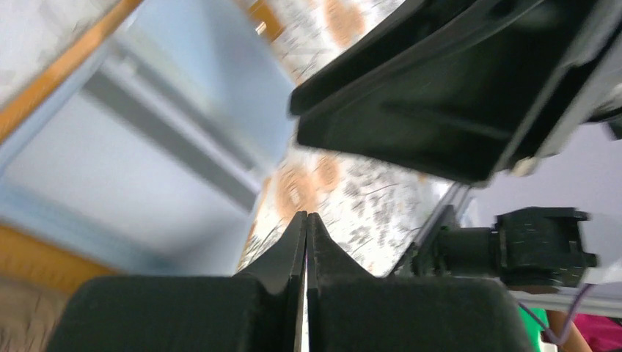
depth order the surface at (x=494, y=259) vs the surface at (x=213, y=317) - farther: the surface at (x=494, y=259)
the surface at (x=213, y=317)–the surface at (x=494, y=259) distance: 40.0 centimeters
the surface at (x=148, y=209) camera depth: 12.6 centimeters
